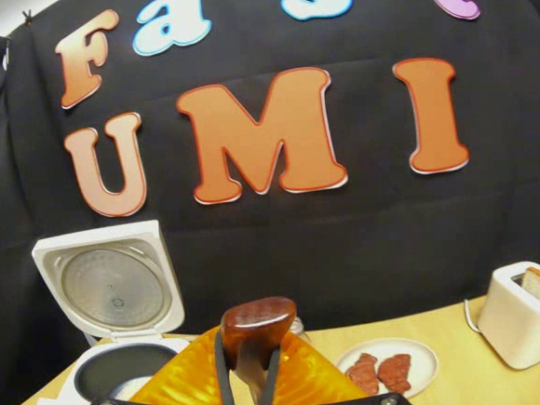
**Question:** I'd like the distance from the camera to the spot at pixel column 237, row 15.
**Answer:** 59.7 cm

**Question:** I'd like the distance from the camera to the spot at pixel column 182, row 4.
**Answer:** 61.1 cm

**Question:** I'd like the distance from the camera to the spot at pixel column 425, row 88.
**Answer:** 57.9 cm

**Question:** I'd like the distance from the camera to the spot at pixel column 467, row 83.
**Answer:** 55.6 cm

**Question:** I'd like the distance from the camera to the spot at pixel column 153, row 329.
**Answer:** 45.9 cm

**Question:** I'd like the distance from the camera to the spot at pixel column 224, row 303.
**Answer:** 75.3 cm

